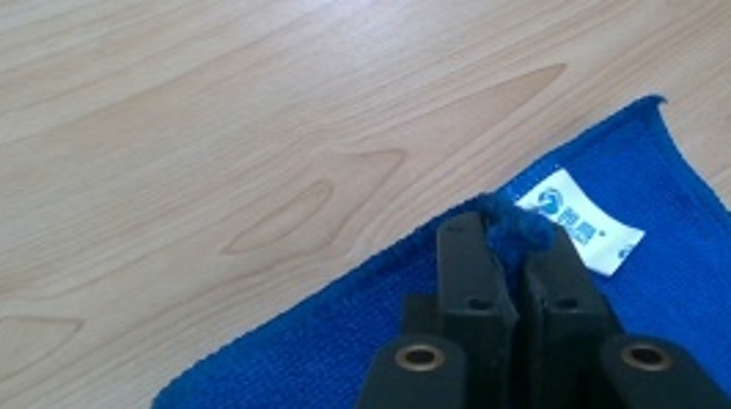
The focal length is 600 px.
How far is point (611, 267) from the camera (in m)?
0.171
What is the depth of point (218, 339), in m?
0.150
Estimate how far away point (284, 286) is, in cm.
15.9
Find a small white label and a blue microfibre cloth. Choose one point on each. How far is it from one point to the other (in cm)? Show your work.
Small white label: at (605, 240), depth ≈ 17.4 cm
Blue microfibre cloth: at (702, 292), depth ≈ 17.3 cm
Gap in the image plane ≈ 3.1 cm
Depth gap = 17.4 - 17.3 = 0.1 cm
Straight-line distance = sqrt(gap in the image plane^2 + depth gap^2) = sqrt(3.1^2 + 0.1^2) = 3.1 cm
